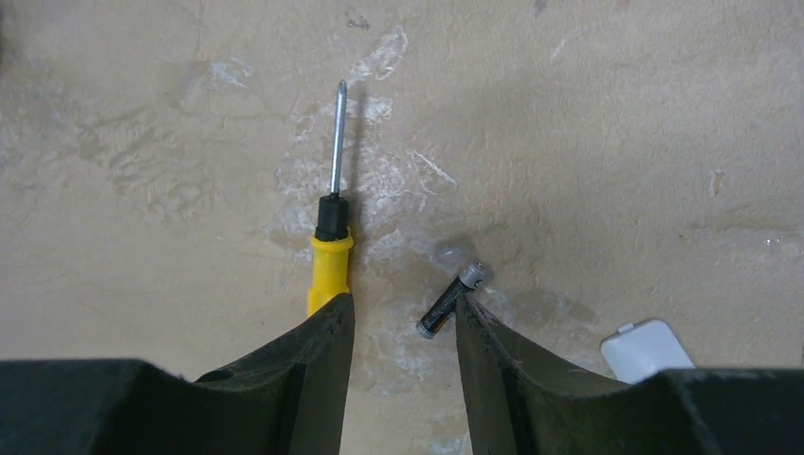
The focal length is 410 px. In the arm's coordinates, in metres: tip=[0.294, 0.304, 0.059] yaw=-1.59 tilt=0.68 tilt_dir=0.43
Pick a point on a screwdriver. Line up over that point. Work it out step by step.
Screwdriver: at (330, 242)
Spot straight below the gripper: (434, 273)
Offset right in the picture ≈ -0.041 m
Offset up in the picture ≈ 0.015 m
Picture right, in the arm's axes = (cos(yaw), sin(yaw)) = (cos(-1.59), sin(-1.59)) = (-0.019, -1.000)
Picture up, in the arm's axes = (-sin(yaw), cos(yaw)) = (1.000, -0.019)
Move = offset right * picture right + offset up * picture up = -0.041 * (-0.019, -1.000) + 0.015 * (1.000, -0.019) = (0.016, 0.041) m
Target = tip + move = (0.294, 0.304) + (0.016, 0.041) = (0.310, 0.345) m
Length of the move = sqrt(0.016^2 + 0.041^2) = 0.044 m
Lined up already (within 0.02 m)? 0.044 >= 0.02, so no
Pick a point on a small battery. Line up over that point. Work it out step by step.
Small battery: at (467, 282)
Spot straight below the gripper: (434, 273)
Offset right in the picture ≈ 0.017 m
Offset up in the picture ≈ 0.001 m
Picture right, in the arm's axes = (cos(yaw), sin(yaw)) = (cos(-1.59), sin(-1.59)) = (-0.019, -1.000)
Picture up, in the arm's axes = (-sin(yaw), cos(yaw)) = (1.000, -0.019)
Move = offset right * picture right + offset up * picture up = 0.017 * (-0.019, -1.000) + 0.001 * (1.000, -0.019) = (0.001, -0.017) m
Target = tip + move = (0.294, 0.304) + (0.001, -0.017) = (0.295, 0.287) m
Length of the move = sqrt(0.001^2 + (-0.017)^2) = 0.017 m
Lined up already (within 0.02 m)? 0.017 < 0.02, so yes
